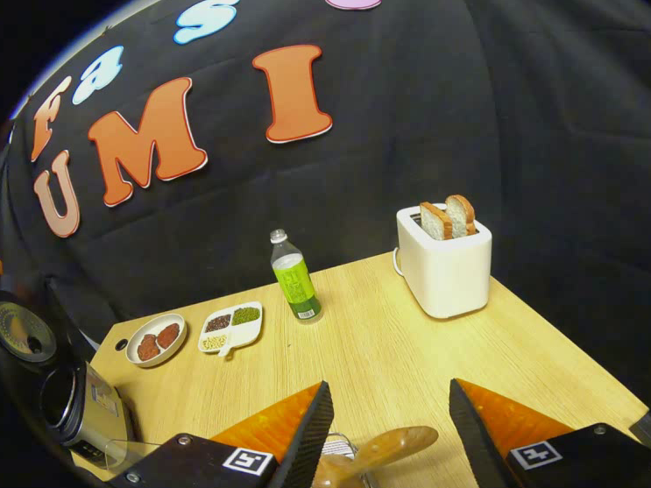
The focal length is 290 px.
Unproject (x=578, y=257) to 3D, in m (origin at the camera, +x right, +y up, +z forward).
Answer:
(0.648, -0.026, 0.507)

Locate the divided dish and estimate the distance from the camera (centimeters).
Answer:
(231,328), 57.8 centimeters

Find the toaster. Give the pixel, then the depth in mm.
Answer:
(442, 265), 403 mm

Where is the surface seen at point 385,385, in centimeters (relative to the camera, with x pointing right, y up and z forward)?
(7.9, -23.2, 35.0)

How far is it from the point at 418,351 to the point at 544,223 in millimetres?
567

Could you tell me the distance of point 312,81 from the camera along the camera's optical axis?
0.582m

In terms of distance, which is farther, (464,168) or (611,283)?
(464,168)

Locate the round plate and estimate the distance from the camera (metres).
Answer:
(155,342), 0.583 metres

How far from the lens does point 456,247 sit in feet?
1.277

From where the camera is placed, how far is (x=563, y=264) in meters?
0.560

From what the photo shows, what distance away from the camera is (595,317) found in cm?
46.4

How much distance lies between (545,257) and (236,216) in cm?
87.1

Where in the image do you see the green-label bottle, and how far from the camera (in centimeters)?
[294,277], 51.5 centimeters

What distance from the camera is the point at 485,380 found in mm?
297

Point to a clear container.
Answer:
(127,453)

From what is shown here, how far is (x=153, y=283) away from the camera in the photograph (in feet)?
2.504

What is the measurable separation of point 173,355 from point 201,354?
9.5 centimetres

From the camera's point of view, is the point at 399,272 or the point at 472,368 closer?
the point at 472,368

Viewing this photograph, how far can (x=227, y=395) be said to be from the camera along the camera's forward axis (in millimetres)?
403

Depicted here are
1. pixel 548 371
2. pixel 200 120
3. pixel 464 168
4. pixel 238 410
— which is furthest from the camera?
pixel 464 168

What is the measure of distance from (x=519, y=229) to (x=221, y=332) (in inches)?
34.29

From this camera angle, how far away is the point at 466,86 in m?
0.593

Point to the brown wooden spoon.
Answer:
(386, 449)
